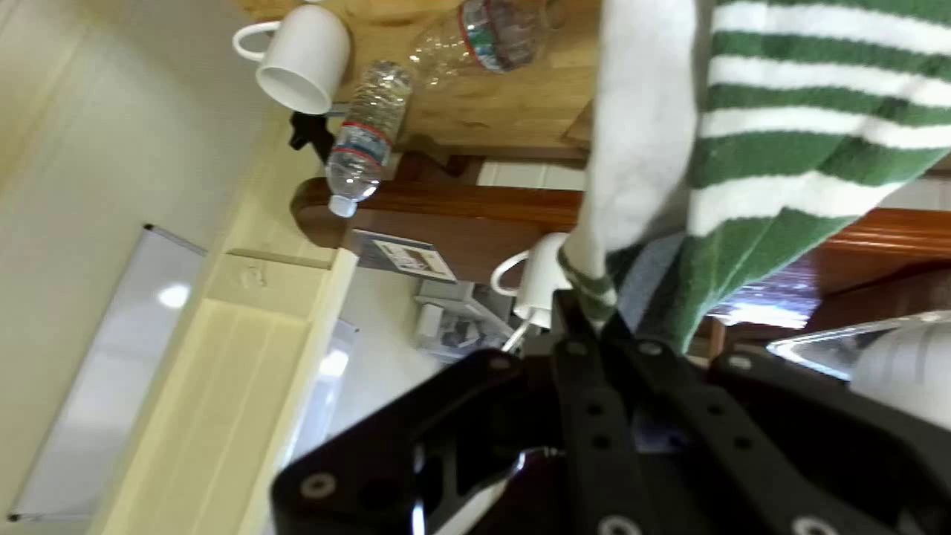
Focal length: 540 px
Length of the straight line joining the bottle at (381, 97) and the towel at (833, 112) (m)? That's roughly 0.578 m.
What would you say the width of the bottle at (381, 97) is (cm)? Just about 6.1 cm.
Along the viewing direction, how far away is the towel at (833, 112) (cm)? I'd estimate 13.4 cm.
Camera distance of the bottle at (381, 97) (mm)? Roughly 649 mm.
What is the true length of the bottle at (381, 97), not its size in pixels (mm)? Estimated 200 mm.
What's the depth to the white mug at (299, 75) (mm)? The camera is 562 mm from the white mug at (299, 75).
